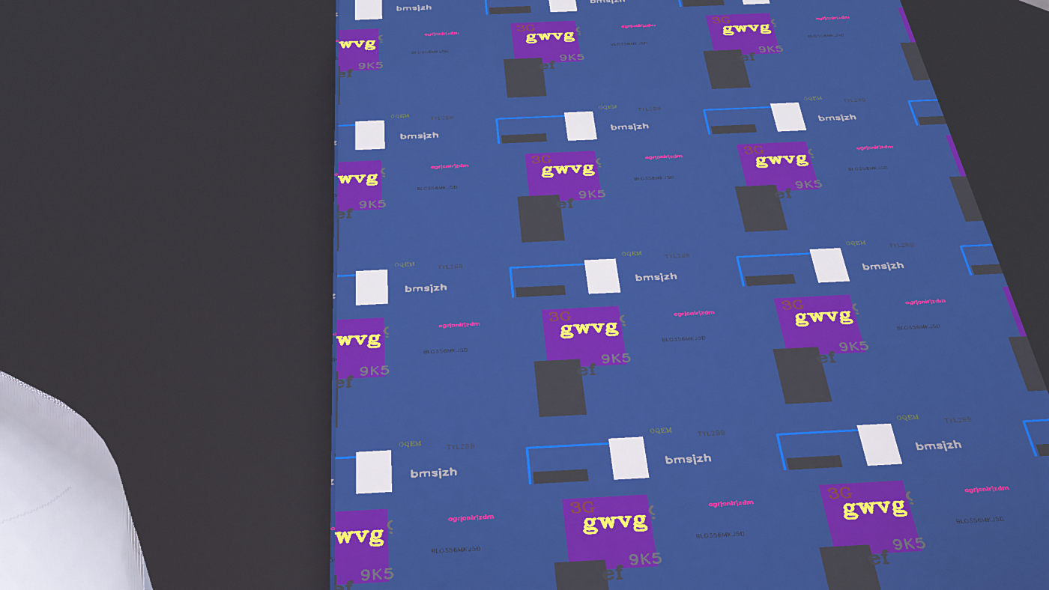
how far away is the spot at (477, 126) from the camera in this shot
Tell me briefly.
I'd estimate 43.9 cm.
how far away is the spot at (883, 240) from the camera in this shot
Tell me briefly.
I'd estimate 41.0 cm.
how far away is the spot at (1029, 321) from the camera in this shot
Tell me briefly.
I'd estimate 42.1 cm.
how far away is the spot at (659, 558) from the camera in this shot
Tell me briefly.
I'd estimate 34.5 cm.
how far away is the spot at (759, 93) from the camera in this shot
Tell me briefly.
I'd estimate 44.9 cm.
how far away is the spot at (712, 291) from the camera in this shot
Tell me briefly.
I'd estimate 39.7 cm.
